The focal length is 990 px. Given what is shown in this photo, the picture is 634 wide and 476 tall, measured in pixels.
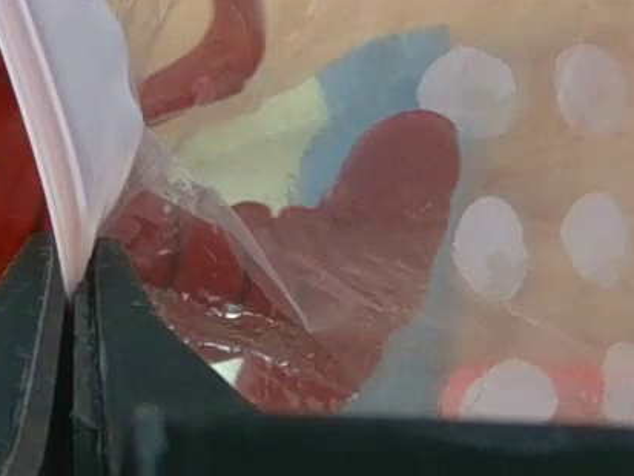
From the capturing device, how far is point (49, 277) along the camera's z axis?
0.119 m

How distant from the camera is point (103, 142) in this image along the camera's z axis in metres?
0.126

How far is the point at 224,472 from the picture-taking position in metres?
0.035

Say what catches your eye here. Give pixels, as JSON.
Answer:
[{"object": "bag wall", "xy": [358, 224]}, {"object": "pale pink zipper strip", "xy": [11, 8]}]

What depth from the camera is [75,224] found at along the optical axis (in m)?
0.124

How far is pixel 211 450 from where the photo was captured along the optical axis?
0.036 m
